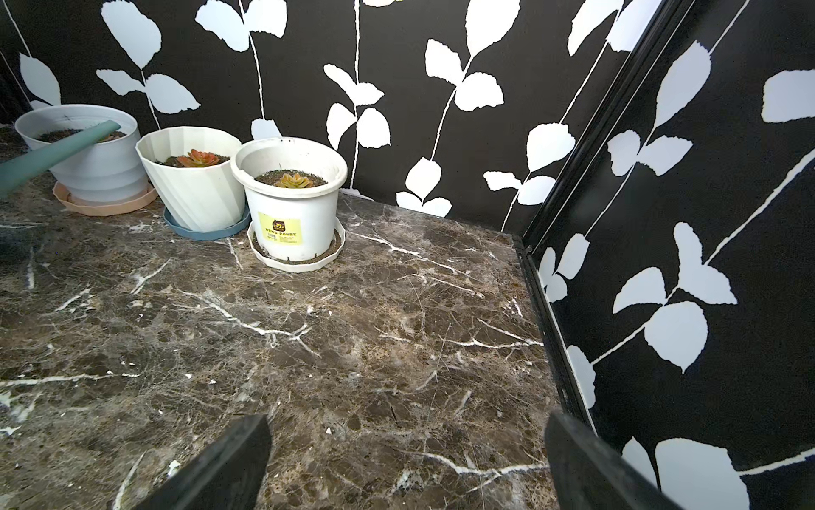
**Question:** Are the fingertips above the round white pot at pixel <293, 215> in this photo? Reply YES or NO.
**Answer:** NO

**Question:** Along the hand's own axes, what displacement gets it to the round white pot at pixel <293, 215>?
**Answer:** 0.168 m to the left, 0.043 m down, 0.345 m forward

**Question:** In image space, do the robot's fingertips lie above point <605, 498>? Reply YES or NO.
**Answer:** YES

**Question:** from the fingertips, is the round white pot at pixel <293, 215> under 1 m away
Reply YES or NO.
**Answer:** YES

